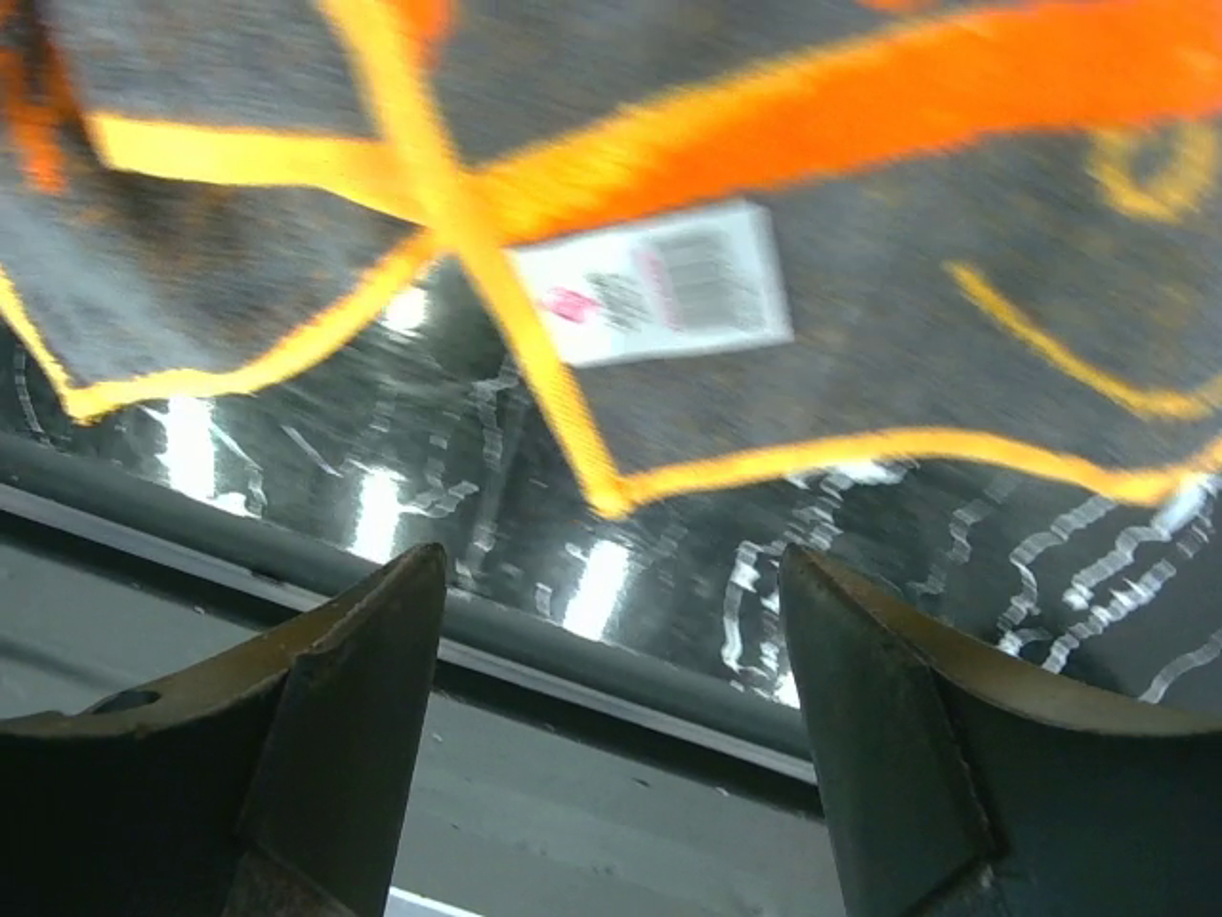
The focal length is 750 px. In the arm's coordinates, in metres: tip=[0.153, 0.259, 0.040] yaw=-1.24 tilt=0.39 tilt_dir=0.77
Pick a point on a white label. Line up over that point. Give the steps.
White label: pixel (684, 285)
Going straight down, the gripper lands at: (634, 482)
Error right in the picture ≈ 0.011 m
Error up in the picture ≈ 0.050 m
Picture right, in the arm's axes = (cos(yaw), sin(yaw)) = (cos(-1.24), sin(-1.24)) = (0.325, -0.946)
Picture up, in the arm's axes = (-sin(yaw), cos(yaw)) = (0.946, 0.325)
Move = error right · picture right + error up · picture up = 0.011 · (0.325, -0.946) + 0.050 · (0.946, 0.325) = (0.051, 0.006) m
Target = tip + move = (0.153, 0.259) + (0.051, 0.006) = (0.204, 0.265) m
Distance to move = √(0.051² + 0.006²) = 0.051 m
Lined up before moving (within 0.02 m)? 0.051 ≥ 0.02, so no
